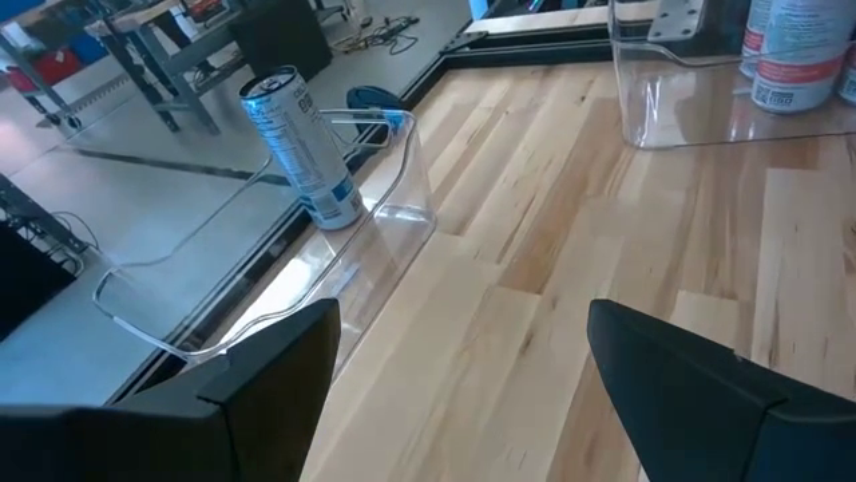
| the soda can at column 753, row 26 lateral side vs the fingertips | Right. |
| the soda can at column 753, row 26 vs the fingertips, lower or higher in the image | Higher. |
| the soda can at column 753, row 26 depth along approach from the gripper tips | 327 millimeters. |
